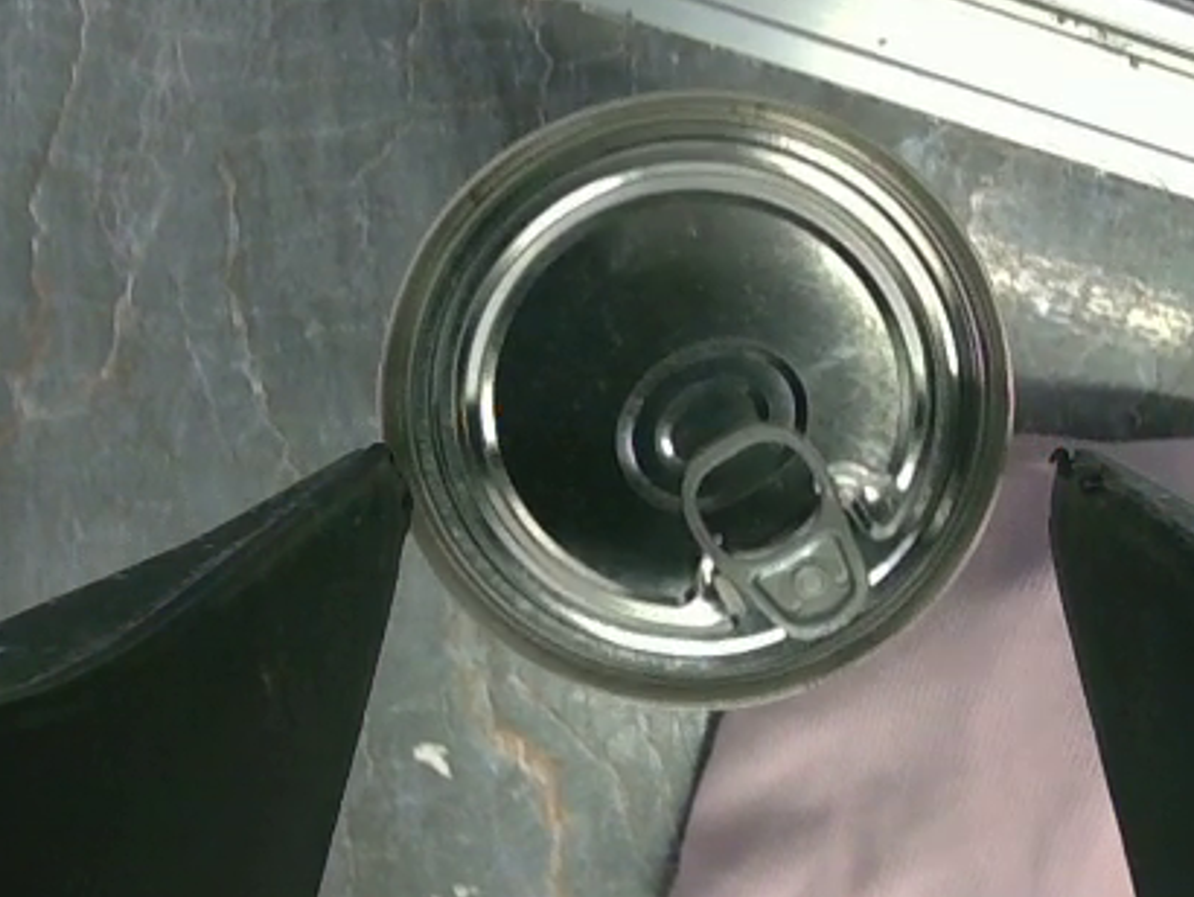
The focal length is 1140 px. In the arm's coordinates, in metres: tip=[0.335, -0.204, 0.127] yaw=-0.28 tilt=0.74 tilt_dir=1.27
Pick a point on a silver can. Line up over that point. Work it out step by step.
Silver can: at (694, 374)
Going straight down, the gripper lands at: (722, 490)
Gap right in the image ≈ -0.004 m
Gap up in the image ≈ 0.015 m
Image right, in the arm's axes = (cos(yaw), sin(yaw)) = (cos(-0.28), sin(-0.28)) = (0.961, -0.276)
Image up, in the arm's axes = (-sin(yaw), cos(yaw)) = (0.276, 0.961)
Move = gap right · image right + gap up · image up = -0.004 · (0.961, -0.276) + 0.015 · (0.276, 0.961) = (0.000, 0.016) m
Goal = tip + move = (0.335, -0.204) + (0.000, 0.016) = (0.335, -0.188) m
Length of the move = √(0.000² + 0.016²) = 0.016 m
Already lined up (within 0.02 m)? 0.016 < 0.02, so yes
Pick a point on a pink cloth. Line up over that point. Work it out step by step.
Pink cloth: at (901, 860)
Going straight down, the gripper lands at: (722, 490)
Gap right in the image ≈ 0.039 m
Gap up in the image ≈ -0.104 m
Image right, in the arm's axes = (cos(yaw), sin(yaw)) = (cos(-0.28), sin(-0.28)) = (0.961, -0.276)
Image up, in the arm's axes = (-sin(yaw), cos(yaw)) = (0.276, 0.961)
Move = gap right · image right + gap up · image up = 0.039 · (0.961, -0.276) + (-0.104) · (0.276, 0.961) = (0.009, -0.111) m
Goal = tip + move = (0.335, -0.204) + (0.009, -0.111) = (0.344, -0.315) m
Length of the move = √(0.009² + (-0.111)²) = 0.111 m
Already lined up (within 0.02 m)? 0.111 ≥ 0.02, so no
